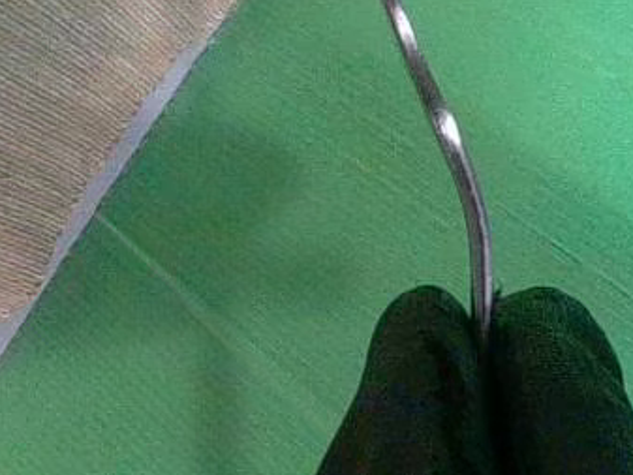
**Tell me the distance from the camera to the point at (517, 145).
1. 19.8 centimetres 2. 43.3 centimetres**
1

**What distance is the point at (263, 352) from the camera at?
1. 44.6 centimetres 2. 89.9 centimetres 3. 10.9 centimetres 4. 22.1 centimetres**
4

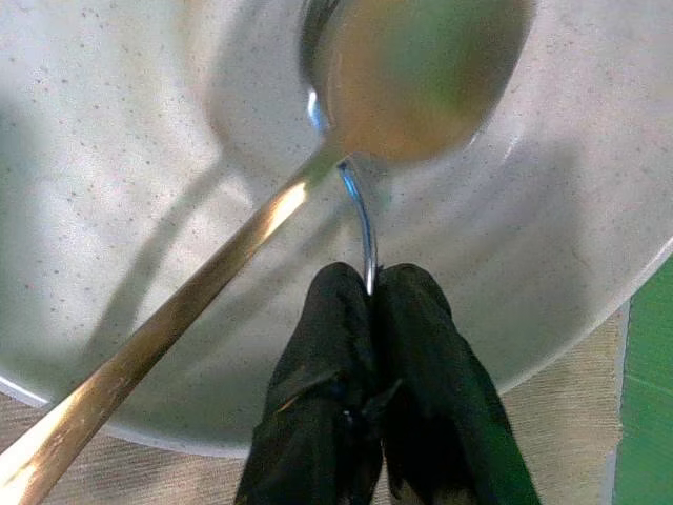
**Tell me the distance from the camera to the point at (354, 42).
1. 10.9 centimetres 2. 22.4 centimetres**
1

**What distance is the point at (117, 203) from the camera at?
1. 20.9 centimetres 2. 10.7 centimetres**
2

